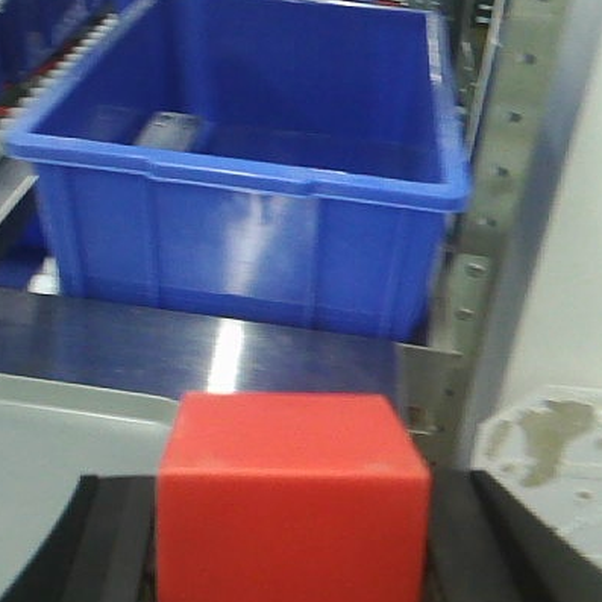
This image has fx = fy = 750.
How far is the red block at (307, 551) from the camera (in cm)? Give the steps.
Actual size ≈ 3.2 cm
Edges: (158, 551), (423, 551)
Apparent size = 423 - 158 = 265 px
Depth = focal length · actual size / apparent size = 750 · 3.2 / 265 = 9.1 cm
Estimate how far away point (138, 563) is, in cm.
9.1
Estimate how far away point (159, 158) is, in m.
0.560
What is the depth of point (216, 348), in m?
0.593
